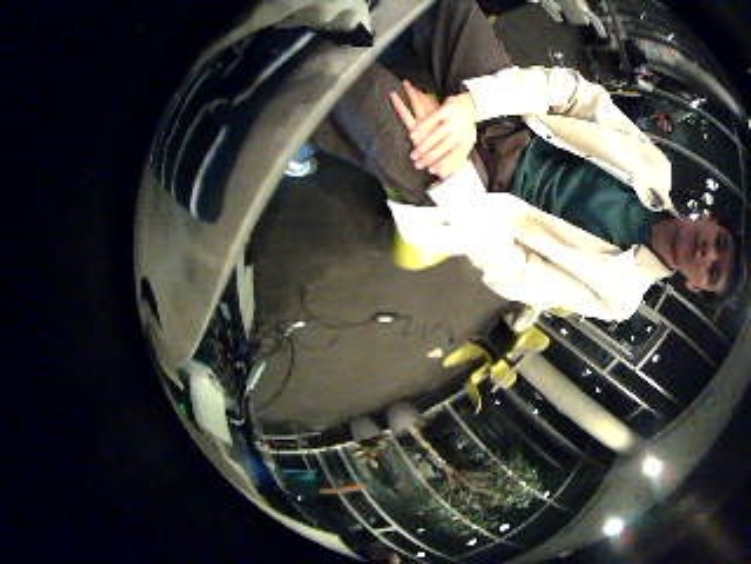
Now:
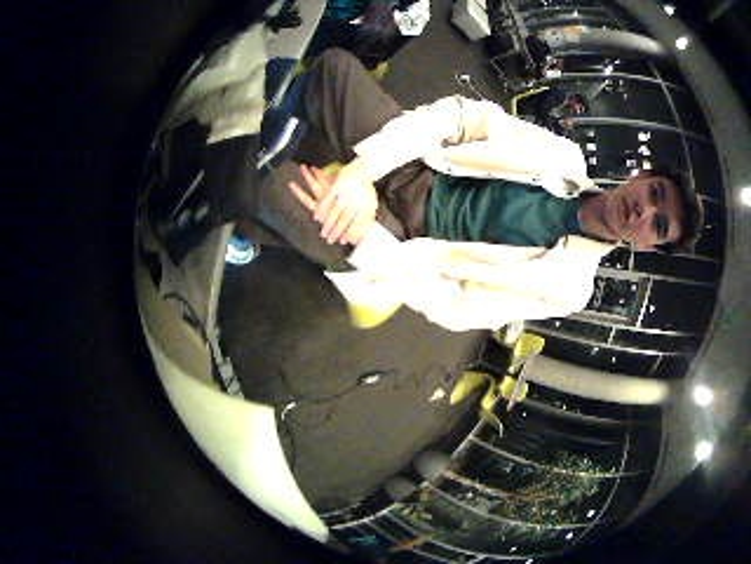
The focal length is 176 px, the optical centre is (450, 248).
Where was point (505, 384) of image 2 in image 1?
[498, 367]
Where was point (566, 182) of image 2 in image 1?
[652, 193]
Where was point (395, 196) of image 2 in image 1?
[487, 145]
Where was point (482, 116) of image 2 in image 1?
[594, 96]
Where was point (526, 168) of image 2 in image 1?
[623, 164]
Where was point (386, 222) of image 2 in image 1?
[476, 166]
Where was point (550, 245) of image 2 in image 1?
[623, 247]
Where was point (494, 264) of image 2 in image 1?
[568, 245]
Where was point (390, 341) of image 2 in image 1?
[415, 289]
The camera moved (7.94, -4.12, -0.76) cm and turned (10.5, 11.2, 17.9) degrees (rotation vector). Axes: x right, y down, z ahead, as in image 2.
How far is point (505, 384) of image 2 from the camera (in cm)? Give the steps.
Match in image 1: (498, 367)
Lens distortion: too large to triangulate
Depth ≈ 237.5 cm
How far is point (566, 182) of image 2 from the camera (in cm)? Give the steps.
Match in image 1: (652, 193)
Lens distortion: too large to triangulate
Depth ≈ 35.5 cm
